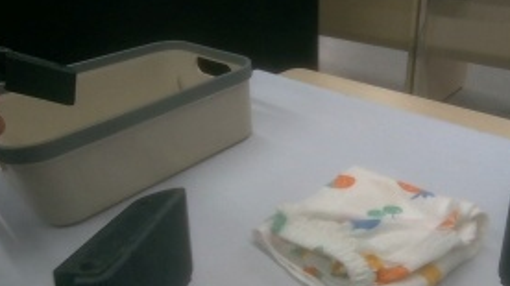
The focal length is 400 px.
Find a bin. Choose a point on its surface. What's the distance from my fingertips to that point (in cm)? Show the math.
Where the fingertips would meet: at (339, 206), depth: about 11.2 cm
Bin: at (139, 135), depth: about 37.3 cm
Ahead = object depth - fingertip depth = 37.3 - 11.2 = 26.1 cm
Right of the fingertips: about -16.6 cm
Down from the fingertips: about -5.0 cm
Total distance = sqrt(ahead^2 + right^2 + down^2) = sqrt(26.1^2 + (-16.6)^2 + (-5.0)^2) = 31.3 cm
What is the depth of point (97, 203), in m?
0.37
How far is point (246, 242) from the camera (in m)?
0.34
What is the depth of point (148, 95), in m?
0.56
